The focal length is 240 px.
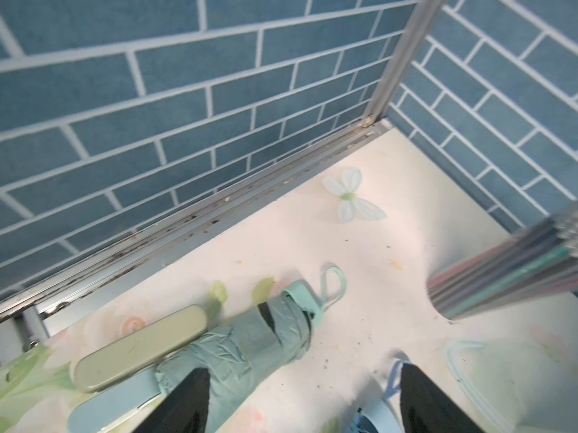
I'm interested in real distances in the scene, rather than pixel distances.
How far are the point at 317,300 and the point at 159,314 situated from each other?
0.594ft

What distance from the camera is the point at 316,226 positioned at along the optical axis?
0.362 meters

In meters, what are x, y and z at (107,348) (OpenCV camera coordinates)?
(-0.163, 0.112, 0.224)

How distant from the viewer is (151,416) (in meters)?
0.070

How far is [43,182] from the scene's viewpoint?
0.238 m

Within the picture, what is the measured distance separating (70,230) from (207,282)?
16.2cm

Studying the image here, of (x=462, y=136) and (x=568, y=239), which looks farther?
(x=462, y=136)

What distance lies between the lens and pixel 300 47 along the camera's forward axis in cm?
31.5

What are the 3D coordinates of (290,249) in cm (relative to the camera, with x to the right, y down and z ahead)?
(0.4, 4.4, 33.5)

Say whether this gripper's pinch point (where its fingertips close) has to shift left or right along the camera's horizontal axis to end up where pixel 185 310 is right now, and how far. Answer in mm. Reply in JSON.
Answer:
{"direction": "left", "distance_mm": 111}

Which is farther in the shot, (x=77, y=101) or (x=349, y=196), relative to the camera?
(x=349, y=196)

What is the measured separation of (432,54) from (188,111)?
439mm

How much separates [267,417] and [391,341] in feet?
0.556

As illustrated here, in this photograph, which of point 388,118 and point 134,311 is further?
point 388,118

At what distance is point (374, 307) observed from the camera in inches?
12.42

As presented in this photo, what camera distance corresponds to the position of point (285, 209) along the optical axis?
36.7 cm

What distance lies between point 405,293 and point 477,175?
0.974 ft

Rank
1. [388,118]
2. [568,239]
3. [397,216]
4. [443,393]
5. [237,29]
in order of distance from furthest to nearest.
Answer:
[388,118] > [397,216] > [237,29] > [568,239] > [443,393]

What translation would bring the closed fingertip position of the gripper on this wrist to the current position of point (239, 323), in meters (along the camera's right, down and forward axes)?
(-0.054, 0.045, 0.149)

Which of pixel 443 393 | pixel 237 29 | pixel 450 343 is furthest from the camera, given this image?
pixel 450 343

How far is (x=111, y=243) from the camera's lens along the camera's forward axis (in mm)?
335

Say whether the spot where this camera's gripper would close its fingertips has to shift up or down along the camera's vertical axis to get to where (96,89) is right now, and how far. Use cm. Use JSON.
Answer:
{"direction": "up", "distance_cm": 15.2}

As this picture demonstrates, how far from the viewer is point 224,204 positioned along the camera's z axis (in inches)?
14.26

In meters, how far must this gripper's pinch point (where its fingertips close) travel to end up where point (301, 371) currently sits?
0.201

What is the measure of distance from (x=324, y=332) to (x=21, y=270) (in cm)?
34.3

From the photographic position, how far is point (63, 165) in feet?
0.785

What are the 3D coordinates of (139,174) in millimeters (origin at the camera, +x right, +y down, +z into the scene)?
(-173, -45, 298)
